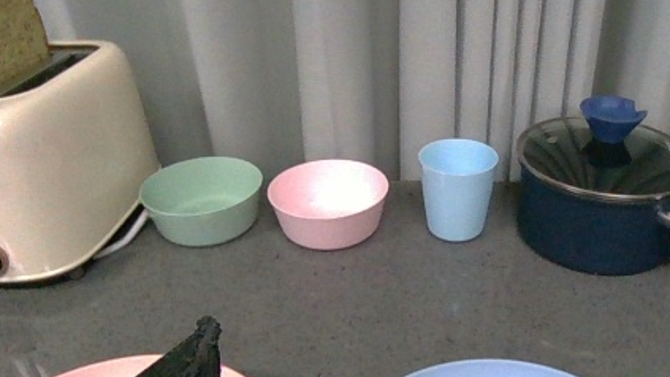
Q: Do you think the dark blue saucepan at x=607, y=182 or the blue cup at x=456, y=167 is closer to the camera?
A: the dark blue saucepan
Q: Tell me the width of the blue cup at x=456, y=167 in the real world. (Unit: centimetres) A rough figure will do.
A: Approximately 6 centimetres.
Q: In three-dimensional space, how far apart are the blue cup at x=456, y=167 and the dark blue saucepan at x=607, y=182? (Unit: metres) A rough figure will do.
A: I'd say 0.16 metres.
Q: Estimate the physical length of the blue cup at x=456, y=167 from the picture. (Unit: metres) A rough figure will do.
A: Looks like 0.10 metres.
